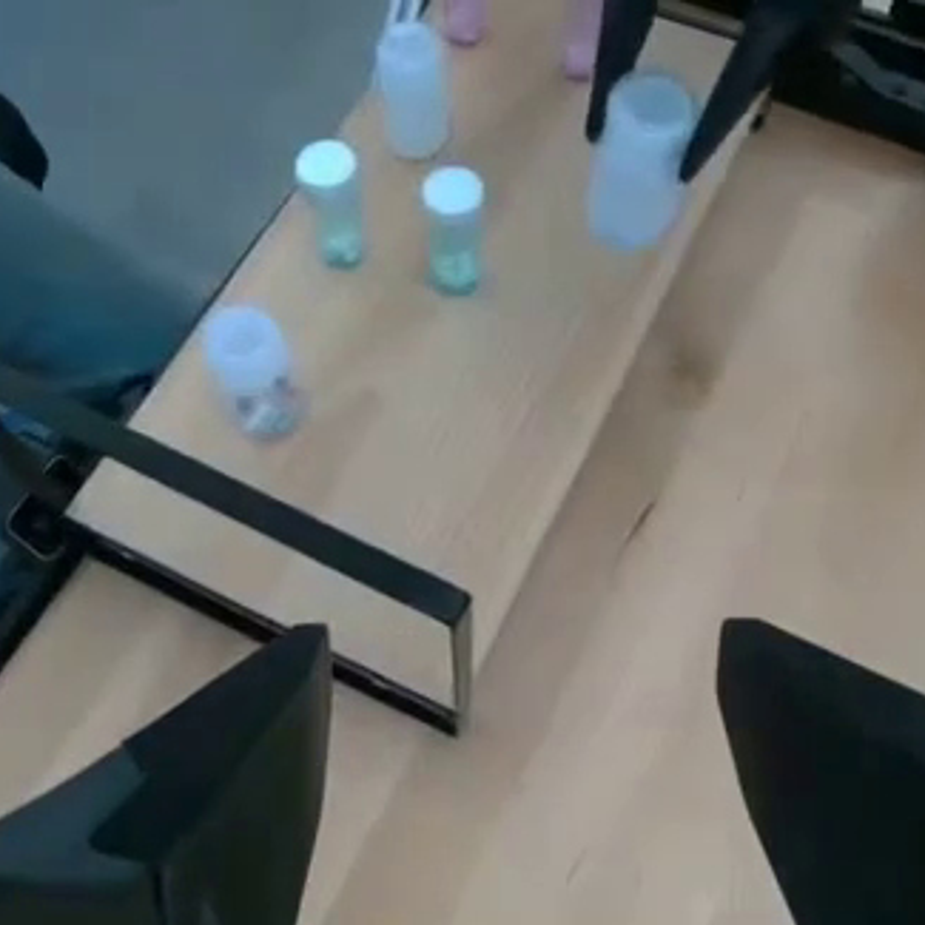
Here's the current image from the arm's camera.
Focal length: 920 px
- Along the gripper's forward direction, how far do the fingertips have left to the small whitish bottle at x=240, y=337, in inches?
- 10.8 inches
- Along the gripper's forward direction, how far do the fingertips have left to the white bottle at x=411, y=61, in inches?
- 15.1 inches
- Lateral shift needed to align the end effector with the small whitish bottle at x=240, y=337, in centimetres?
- 10.0 centimetres left
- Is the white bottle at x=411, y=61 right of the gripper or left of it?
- left
